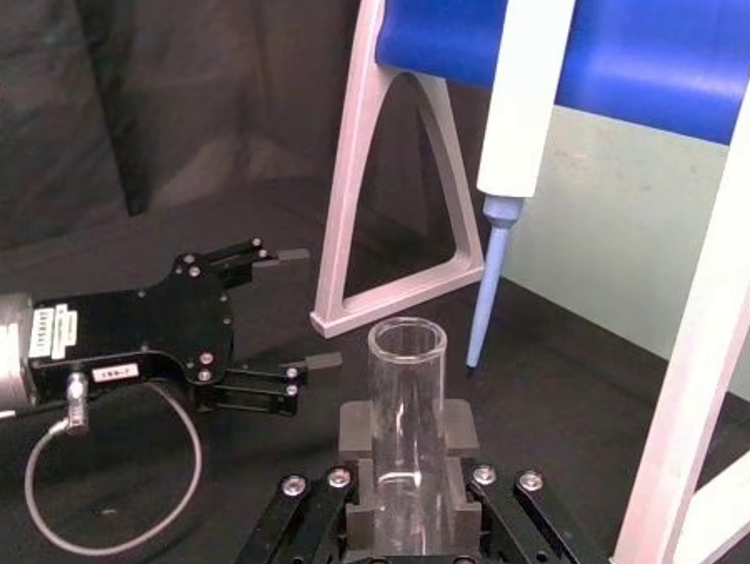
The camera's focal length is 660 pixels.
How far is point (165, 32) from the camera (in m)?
0.704
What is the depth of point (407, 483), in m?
0.142
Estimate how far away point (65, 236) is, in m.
0.714
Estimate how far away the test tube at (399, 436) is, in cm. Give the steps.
Real span ≈ 1.6 cm
Edge pixels: (373, 436), (444, 436)
Span in the image = 444 - 373 = 71 px
Depth = focal length * real span / span in the image = 660 * 1.6 / 71 = 14.9 cm
